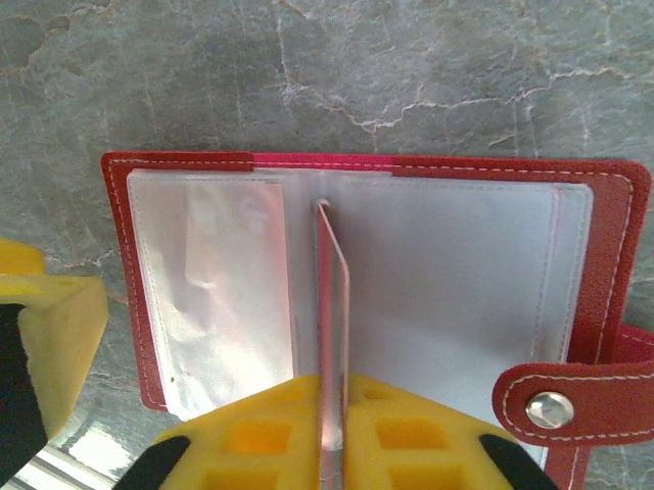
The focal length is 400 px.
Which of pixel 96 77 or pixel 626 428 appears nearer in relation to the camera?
pixel 626 428

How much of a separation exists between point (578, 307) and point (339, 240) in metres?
0.063

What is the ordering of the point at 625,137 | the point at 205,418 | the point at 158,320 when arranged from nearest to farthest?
the point at 205,418 < the point at 625,137 < the point at 158,320

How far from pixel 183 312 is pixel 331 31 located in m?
0.101

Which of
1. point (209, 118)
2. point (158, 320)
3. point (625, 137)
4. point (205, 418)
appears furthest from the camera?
point (158, 320)

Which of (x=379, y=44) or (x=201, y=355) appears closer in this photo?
(x=379, y=44)

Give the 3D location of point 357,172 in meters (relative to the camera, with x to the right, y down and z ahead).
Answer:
(0.007, -0.019, 0.110)

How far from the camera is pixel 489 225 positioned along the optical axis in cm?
10.0

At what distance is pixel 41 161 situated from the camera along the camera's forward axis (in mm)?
156

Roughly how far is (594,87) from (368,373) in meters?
0.096

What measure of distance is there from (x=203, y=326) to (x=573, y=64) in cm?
12.9

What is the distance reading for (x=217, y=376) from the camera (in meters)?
0.141

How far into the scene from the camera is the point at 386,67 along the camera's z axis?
0.104 metres

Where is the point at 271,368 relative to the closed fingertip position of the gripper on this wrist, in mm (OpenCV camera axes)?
(-20, 7, 39)

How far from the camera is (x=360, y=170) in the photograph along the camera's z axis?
111 mm

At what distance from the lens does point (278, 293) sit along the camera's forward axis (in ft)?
0.406

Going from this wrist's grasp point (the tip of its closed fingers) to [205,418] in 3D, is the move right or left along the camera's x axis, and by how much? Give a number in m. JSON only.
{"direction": "left", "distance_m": 0.023}

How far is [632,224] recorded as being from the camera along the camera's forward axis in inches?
3.60

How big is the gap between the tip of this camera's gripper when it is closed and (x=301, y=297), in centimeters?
3.5

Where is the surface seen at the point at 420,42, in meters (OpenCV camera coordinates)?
(0.022, -0.050, 0.099)

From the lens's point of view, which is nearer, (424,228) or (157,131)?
(424,228)

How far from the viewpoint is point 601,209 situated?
9.2cm

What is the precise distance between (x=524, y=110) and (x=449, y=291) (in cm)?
4.9

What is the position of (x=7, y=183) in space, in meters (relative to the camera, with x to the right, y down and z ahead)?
(-0.136, -0.025, 0.167)

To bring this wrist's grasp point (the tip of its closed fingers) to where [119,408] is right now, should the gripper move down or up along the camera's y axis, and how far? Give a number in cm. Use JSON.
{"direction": "down", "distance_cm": 4.4}

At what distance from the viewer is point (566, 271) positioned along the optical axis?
9.6 centimetres

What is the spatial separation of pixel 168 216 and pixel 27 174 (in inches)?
3.15
